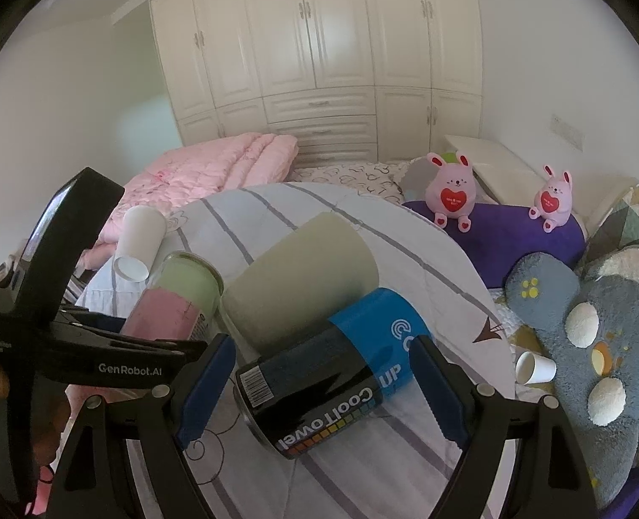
the camera and pixel (418, 329) more than 70 mm apart? Write 1 for yes and 0 for no. 1
Check which of pixel (154, 331) and pixel (522, 181) is farther from the camera. pixel (522, 181)
Check whether the distance from the camera to pixel (261, 175) is below 2000 mm. Write 1 for yes and 0 for no. 1
What depth does the camera see pixel (437, 227) at? about 292 mm
